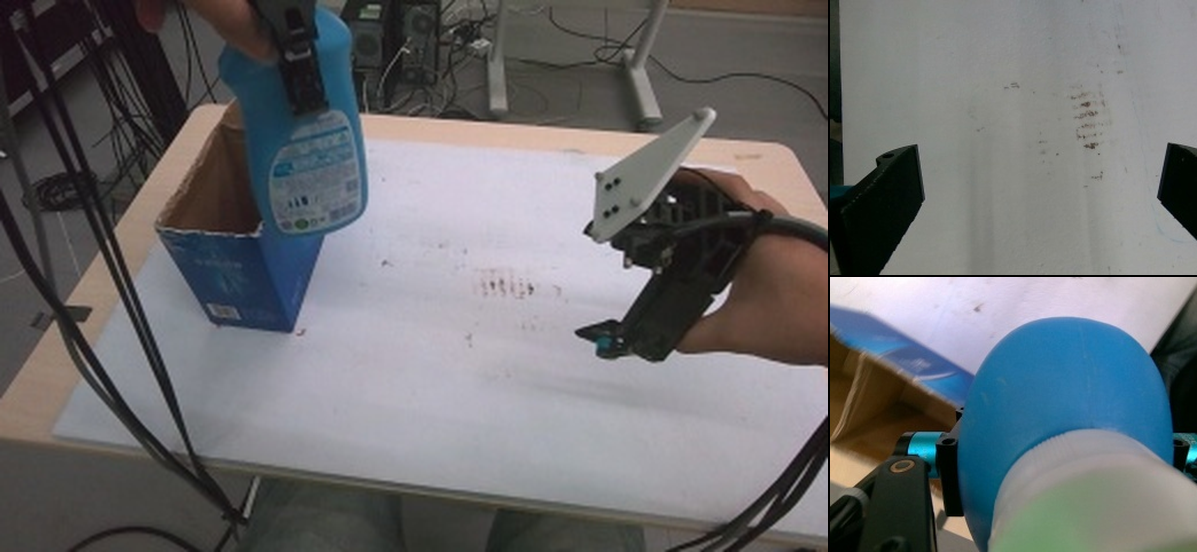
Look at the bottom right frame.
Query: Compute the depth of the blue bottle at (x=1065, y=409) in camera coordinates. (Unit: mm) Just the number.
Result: 77
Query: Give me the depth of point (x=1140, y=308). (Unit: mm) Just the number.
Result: 356
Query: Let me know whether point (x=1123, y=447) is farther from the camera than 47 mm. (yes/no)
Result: yes
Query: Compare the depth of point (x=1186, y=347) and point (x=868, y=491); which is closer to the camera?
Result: point (x=868, y=491)
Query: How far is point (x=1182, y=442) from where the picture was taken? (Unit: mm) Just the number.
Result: 99
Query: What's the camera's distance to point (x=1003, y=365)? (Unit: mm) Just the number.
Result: 89
